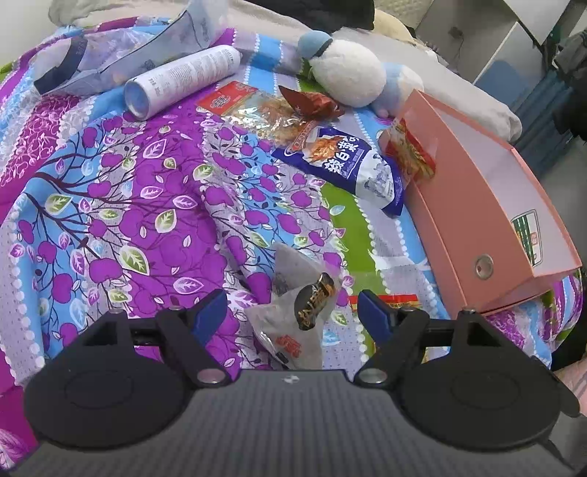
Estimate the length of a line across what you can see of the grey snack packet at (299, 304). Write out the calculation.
Real size ~ 7.4 cm
Edge pixels: (274, 357), (320, 263)
Size in pixels = sqrt((320 - 274)**2 + (357 - 263)**2) = 105 px
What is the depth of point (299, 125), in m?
0.357
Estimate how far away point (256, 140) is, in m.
0.336
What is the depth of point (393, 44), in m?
0.759
